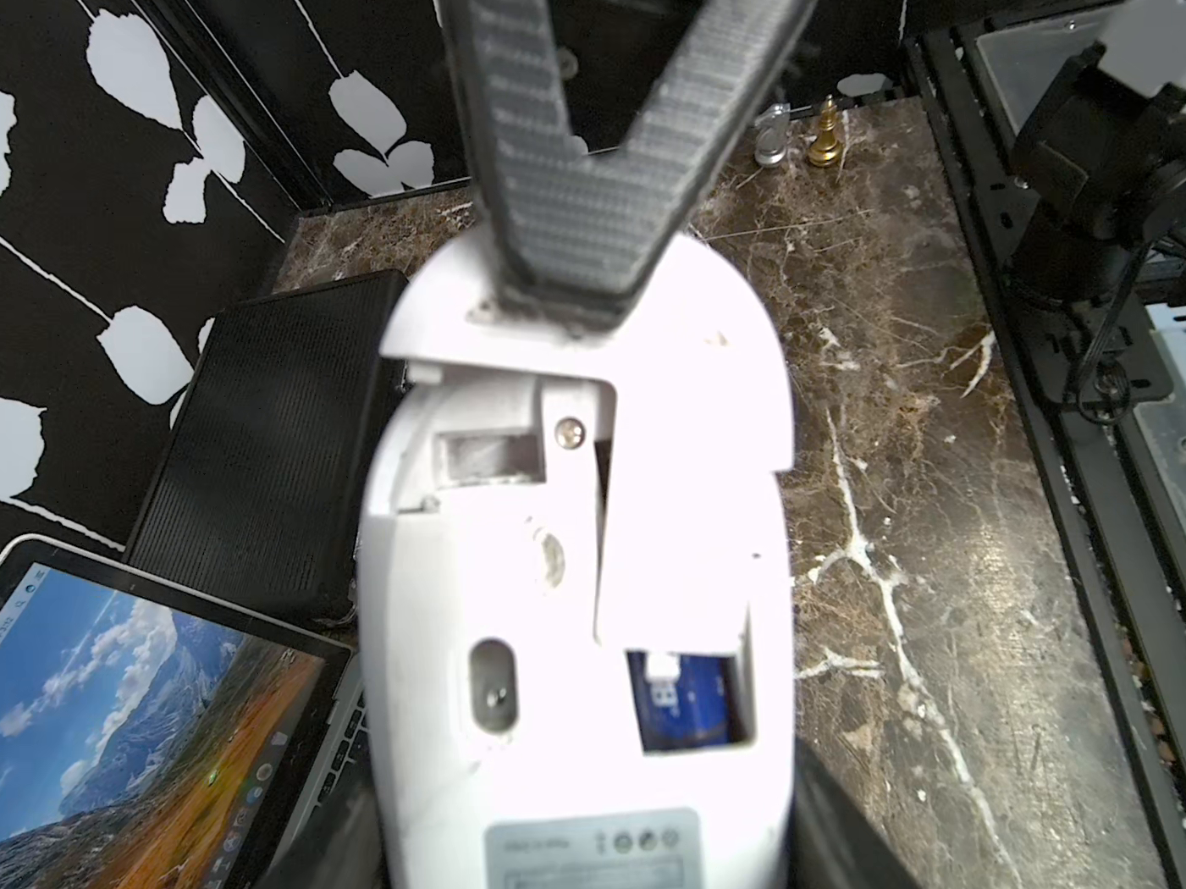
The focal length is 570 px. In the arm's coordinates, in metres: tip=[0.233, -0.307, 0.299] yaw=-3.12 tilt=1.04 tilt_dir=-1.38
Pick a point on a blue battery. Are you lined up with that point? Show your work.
Blue battery: pixel (686, 703)
Spot straight below the gripper: (588, 761)
Error right in the image ≈ 0.020 m
Error up in the image ≈ 0.005 m
Image right, in the arm's axes = (cos(yaw), sin(yaw)) = (cos(-3.12), sin(-3.12)) = (-1.000, -0.022)
Image up, in the arm's axes = (-sin(yaw), cos(yaw)) = (0.022, -1.000)
Move = error right × image right + error up × image up = 0.020 × (-1.000, -0.022) + 0.005 × (0.022, -1.000) = (-0.020, -0.005) m
New position = tip + move = (0.233, -0.307) + (-0.020, -0.005) = (0.213, -0.312) m
Length of the move = √((-0.020)² + (-0.005)²) = 0.021 m
Lined up (within 0.02 m)? 0.021 ≥ 0.02, so no
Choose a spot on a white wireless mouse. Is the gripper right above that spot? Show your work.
White wireless mouse: pixel (564, 578)
Spot straight below the gripper: (588, 761)
Error right in the image ≈ 0.007 m (as if seen from straight overhead; perspective puts the point's pixel left of the landing spot)
Error up in the image ≈ 0.017 m
Image right, in the arm's axes = (cos(yaw), sin(yaw)) = (cos(-3.12), sin(-3.12)) = (-1.000, -0.022)
Image up, in the arm's axes = (-sin(yaw), cos(yaw)) = (0.022, -1.000)
Move = error right × image right + error up × image up = 0.007 × (-1.000, -0.022) + 0.017 × (0.022, -1.000) = (-0.007, -0.017) m
New position = tip + move = (0.233, -0.307) + (-0.007, -0.017) = (0.226, -0.324) m
Length of the move = √((-0.007)² + (-0.017)²) = 0.018 m
Lined up (within 0.02 m)? 0.018 < 0.02, so yes
